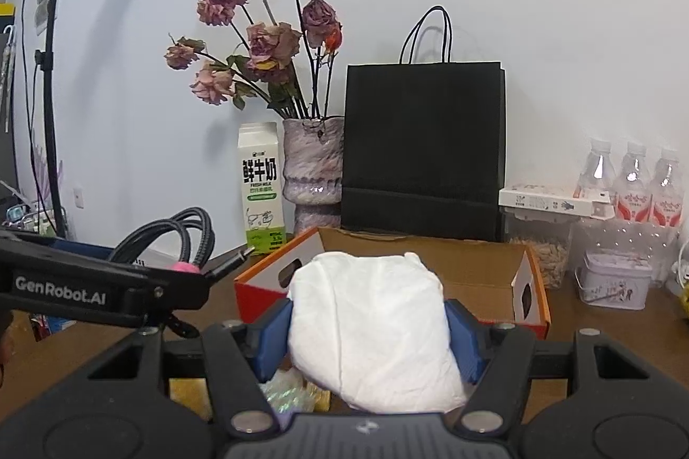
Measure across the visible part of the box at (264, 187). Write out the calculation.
Real span ≈ 7.1 cm
Edges: (241, 189), (281, 186)
Span in the image = √((281 - 241)² + (189 - 186)²) = 40 px
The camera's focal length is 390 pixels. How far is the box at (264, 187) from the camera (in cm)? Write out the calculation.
Depth = focal length × real span / span in the image = 390 × 7.1 / 40 = 69.2 cm
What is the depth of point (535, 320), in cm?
35.7
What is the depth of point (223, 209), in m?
0.94
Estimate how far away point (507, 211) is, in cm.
52.8
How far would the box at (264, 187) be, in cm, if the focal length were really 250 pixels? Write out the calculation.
Depth = focal length × real span / span in the image = 250 × 7.1 / 40 = 44.4 cm
